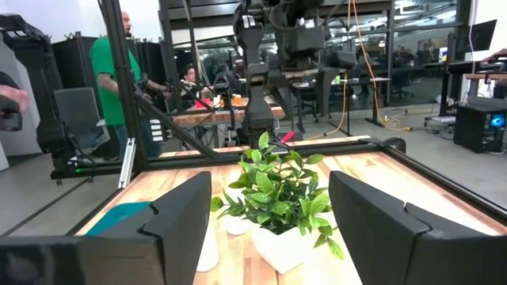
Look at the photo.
> How far is the plant at (283, 204) beyond where the jaws currently end, along the gripper axis? Use cm. Format: JSON
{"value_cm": 15.9}
> How far is the white pot at (283, 249) beyond where the jaws currently end, along the gripper axis? Use cm. Format: JSON
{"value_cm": 15.6}
> For alignment with the white pot at (283, 249), what lateral step should the arm take? Use cm. Format: JSON Use signs: + is right.
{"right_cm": 2.9}
> State the lateral offset of the plant at (283, 204) with respect to the gripper tips. Use cm. Format: JSON Positive means right.
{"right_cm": 2.6}
> Find how much the plant at (283, 204) is above or below the end effector axis, per the wrist camera. Use cm. Format: JSON Use signs: + is up.
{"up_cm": -11.7}
> wrist view, fingers at the white pot at (283, 249), up or down? Format: JSON
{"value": "down"}
